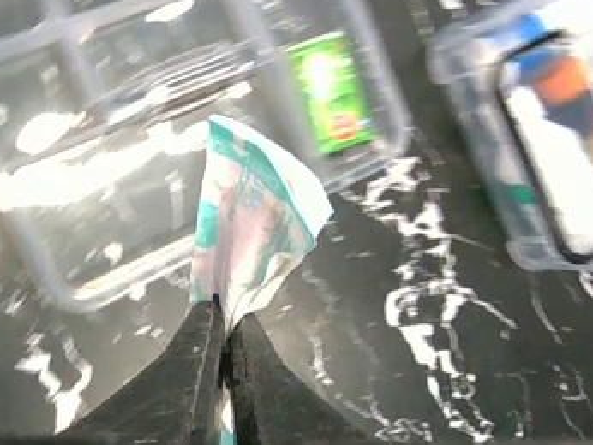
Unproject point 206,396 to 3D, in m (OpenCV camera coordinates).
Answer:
(-0.013, 0.025, 0.095)

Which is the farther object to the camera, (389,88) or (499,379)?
(499,379)

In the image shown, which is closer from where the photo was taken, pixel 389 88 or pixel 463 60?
pixel 389 88

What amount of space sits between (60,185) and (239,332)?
0.210m

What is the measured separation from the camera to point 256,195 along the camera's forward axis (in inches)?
5.19

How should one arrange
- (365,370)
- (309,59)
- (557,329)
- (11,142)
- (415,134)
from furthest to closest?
(557,329) > (415,134) > (365,370) > (309,59) > (11,142)

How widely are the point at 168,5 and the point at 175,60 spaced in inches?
1.09

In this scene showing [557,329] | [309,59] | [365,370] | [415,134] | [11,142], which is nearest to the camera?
[11,142]

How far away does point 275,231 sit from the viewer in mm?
129

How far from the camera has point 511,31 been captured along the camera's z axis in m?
0.383

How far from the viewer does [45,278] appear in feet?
0.980

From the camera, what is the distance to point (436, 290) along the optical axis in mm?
396

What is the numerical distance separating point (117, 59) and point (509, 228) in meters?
0.246

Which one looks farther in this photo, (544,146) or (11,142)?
(544,146)

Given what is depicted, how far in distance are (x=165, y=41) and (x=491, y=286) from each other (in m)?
0.236

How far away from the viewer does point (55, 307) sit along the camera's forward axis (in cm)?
30.1

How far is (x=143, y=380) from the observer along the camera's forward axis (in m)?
0.098

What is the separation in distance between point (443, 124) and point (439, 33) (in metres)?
0.054

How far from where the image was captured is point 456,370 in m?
0.399

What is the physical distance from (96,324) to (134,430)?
24.3cm

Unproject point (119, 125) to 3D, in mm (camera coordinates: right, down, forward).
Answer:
(-86, -47, 320)

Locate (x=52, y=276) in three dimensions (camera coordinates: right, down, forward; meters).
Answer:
(-0.113, 0.025, 0.301)

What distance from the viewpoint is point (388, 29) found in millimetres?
392
